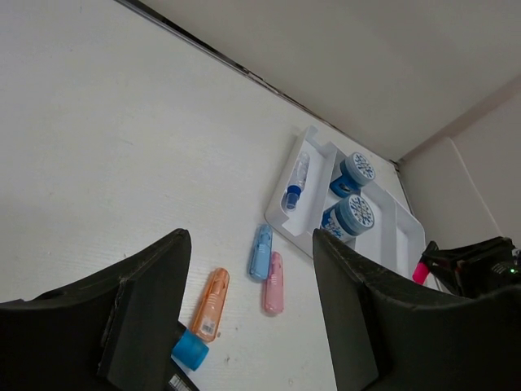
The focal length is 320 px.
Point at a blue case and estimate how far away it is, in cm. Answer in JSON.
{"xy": [259, 265], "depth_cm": 41.1}
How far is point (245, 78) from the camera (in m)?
0.64
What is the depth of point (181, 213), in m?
0.39
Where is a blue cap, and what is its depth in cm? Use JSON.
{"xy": [190, 350], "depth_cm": 30.3}
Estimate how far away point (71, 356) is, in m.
0.06
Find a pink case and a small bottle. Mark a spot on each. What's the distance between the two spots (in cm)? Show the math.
Pink case: at (273, 288), depth ≈ 40.8 cm
Small bottle: at (297, 181), depth ≈ 52.8 cm
Difference in the image plane ≈ 15.1 cm
Depth difference = 52.8 − 40.8 = 12.0 cm
Distance = √(difference in the image plane² + depth difference²) = √(15.1² + 12.0²) = 19.3 cm
